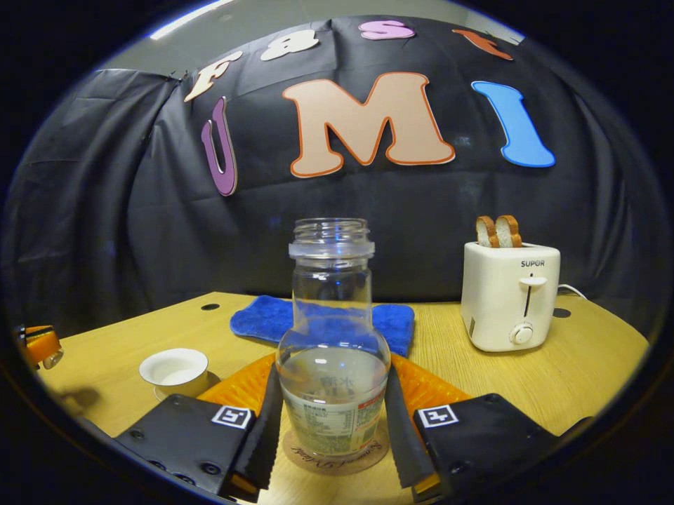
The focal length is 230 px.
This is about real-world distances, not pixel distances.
The distance from the spot at pixel [217, 394] to the spot at pixel [345, 362] is 0.071 m.
The spot at pixel [329, 387] has a depth from the camera of 0.093 m.
Comparing the spot at pixel [455, 133] with the spot at pixel [217, 394], the object at greater depth is the spot at pixel [455, 133].
